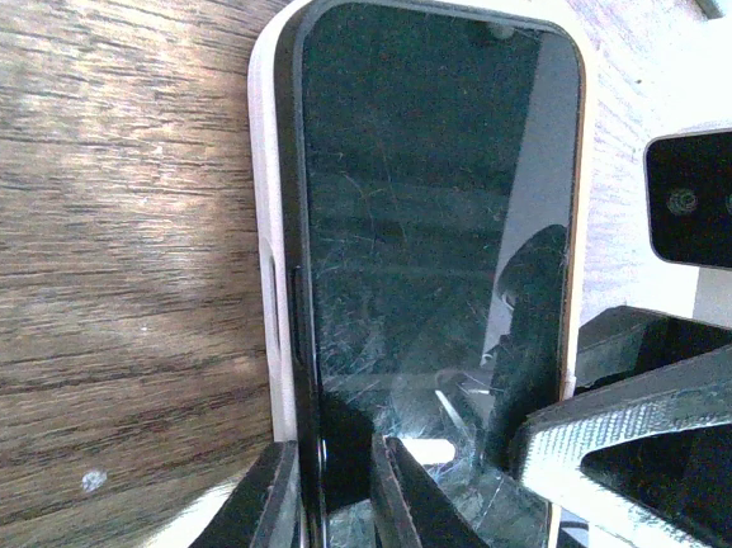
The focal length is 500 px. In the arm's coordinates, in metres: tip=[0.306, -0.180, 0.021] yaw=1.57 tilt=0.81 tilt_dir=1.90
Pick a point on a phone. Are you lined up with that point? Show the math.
Phone: at (418, 116)
Where the gripper would land, going straight down: (334, 469)
Error right in the image ≈ 0.017 m
Error up in the image ≈ 0.065 m
Image right, in the arm's axes = (cos(yaw), sin(yaw)) = (cos(1.57), sin(1.57)) = (0.001, 1.000)
Image up, in the arm's axes = (-sin(yaw), cos(yaw)) = (-1.000, 0.001)
Move = error right × image right + error up × image up = 0.017 × (0.001, 1.000) + 0.065 × (-1.000, 0.001) = (-0.065, 0.017) m
Goal = tip + move = (0.306, -0.180) + (-0.065, 0.017) = (0.241, -0.163) m
Length of the move = √((-0.065)² + 0.017²) = 0.067 m
Lined up (within 0.02 m)? 0.067 ≥ 0.02, so no
